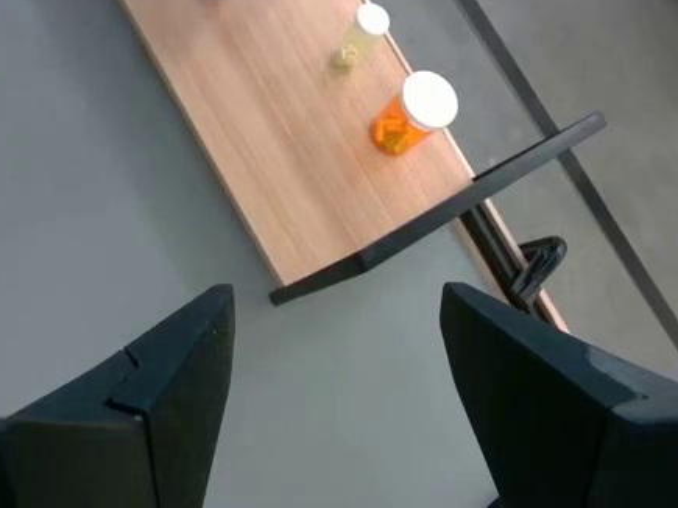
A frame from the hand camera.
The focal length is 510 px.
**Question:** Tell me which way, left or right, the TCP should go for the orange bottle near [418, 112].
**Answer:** right

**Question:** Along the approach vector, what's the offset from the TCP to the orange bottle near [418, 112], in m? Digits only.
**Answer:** 0.27

